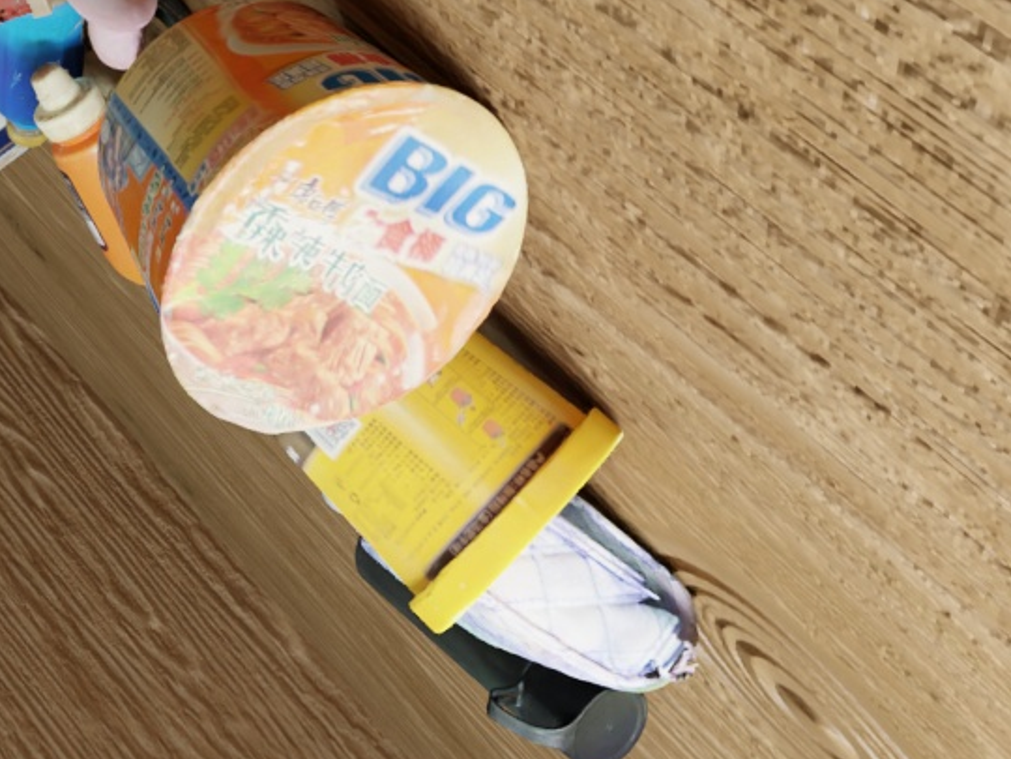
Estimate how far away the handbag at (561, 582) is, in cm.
89.2
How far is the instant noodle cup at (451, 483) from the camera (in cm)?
75.0
